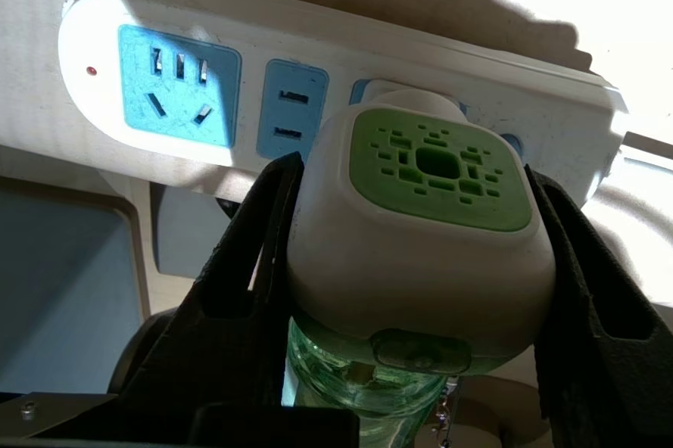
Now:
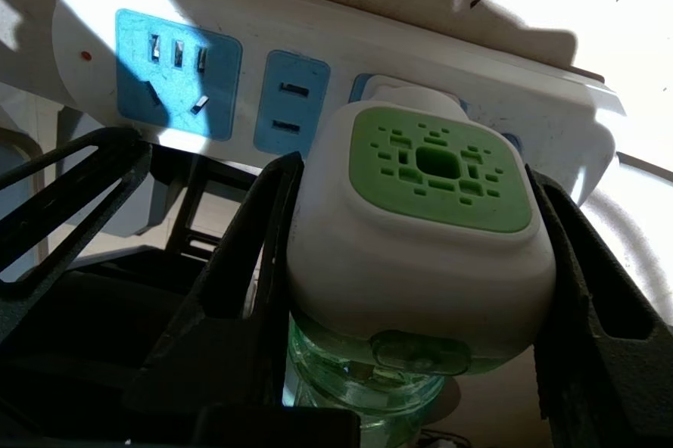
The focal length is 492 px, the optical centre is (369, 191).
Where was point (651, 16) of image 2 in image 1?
[644, 47]
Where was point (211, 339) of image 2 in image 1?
on the gripper
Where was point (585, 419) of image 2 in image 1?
on the gripper
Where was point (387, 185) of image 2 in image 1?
on the gripper
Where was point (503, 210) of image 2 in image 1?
on the gripper
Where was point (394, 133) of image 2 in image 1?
on the gripper
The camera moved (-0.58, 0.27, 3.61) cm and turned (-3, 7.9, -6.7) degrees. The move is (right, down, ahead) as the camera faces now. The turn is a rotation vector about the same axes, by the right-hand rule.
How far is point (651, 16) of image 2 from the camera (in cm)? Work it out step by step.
Match in image 1: (644, 47)
Lens distortion: small
Without the rotation = (644, 47) rotated by (3, -7.9, 6.7) degrees = (579, 57)
Parallax in x = 579 − 651 = -72 px
Pixels from centre = 579 − 369 = 210 px
Depth = (focal length × move right − pixels from centre × move ahead) ÷ parallax = (492 × (-0.58) − 210 × 3.61) ÷ (-72) = (-285.36 − 758.1) ÷ (-72) = -1043.46 ÷ (-72) = 14.5 cm
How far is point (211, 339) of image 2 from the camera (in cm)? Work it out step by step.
Match in image 1: it moves with the camera, so can't triangulate
Depth by eye ≈ 6.9 cm
